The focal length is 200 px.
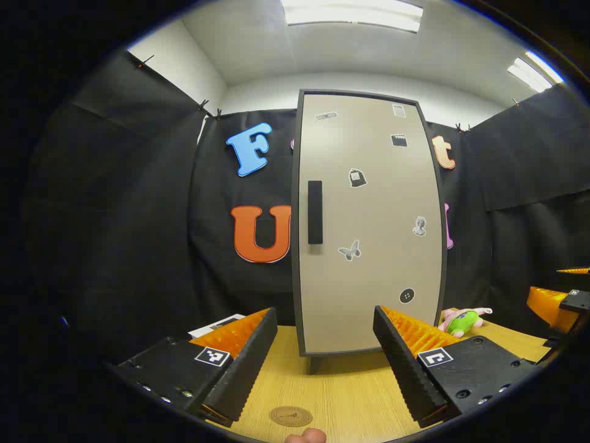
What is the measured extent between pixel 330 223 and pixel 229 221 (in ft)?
1.992

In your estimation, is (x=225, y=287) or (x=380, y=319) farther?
(x=225, y=287)

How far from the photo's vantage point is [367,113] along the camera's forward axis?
43.0cm

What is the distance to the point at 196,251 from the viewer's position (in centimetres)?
86.8

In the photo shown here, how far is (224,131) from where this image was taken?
100.7 cm

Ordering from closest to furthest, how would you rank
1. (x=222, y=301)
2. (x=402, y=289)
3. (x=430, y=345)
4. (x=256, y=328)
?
(x=430, y=345), (x=256, y=328), (x=402, y=289), (x=222, y=301)

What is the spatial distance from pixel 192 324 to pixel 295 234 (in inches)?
31.84

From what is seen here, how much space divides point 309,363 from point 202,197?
92.2 cm

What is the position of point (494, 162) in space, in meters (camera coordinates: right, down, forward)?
(1.114, -0.403, 0.635)

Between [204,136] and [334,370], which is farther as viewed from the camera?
[204,136]

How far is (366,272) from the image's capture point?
39.2cm

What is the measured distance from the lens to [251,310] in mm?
825

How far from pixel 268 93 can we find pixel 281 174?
1348mm

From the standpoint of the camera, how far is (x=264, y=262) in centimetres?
83.1

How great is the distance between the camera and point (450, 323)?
43.3cm

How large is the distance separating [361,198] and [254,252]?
0.580 meters

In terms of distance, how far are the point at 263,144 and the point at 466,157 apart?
4.036 ft

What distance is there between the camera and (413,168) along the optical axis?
39.9 centimetres

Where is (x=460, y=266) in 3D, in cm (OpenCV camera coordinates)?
(88.0, 28.2, 75.9)

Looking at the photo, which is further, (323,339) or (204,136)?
(204,136)

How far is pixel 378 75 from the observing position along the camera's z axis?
4.421 ft

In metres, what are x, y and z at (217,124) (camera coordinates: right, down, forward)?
(-0.505, -0.664, 1.016)

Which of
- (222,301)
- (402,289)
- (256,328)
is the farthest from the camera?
(222,301)
